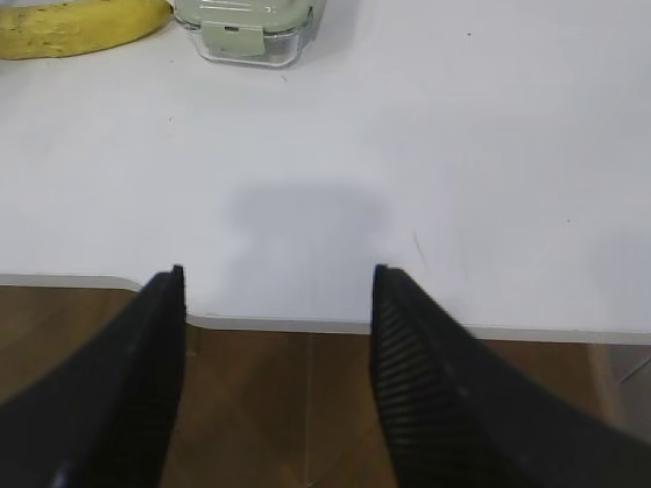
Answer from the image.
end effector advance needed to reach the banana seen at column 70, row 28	36.8 cm.
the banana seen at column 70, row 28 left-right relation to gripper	Left.
